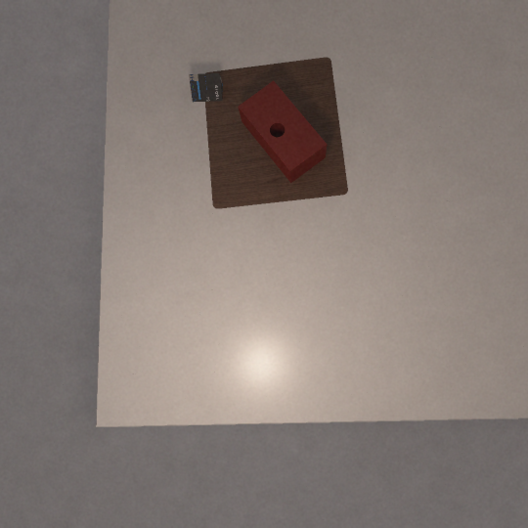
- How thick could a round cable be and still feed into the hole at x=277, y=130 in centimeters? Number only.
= 2.8
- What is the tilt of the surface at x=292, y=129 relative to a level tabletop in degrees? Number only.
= 0
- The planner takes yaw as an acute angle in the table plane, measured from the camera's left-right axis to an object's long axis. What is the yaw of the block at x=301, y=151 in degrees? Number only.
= 53
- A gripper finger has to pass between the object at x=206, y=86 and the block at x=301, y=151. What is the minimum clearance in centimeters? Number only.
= 6.4
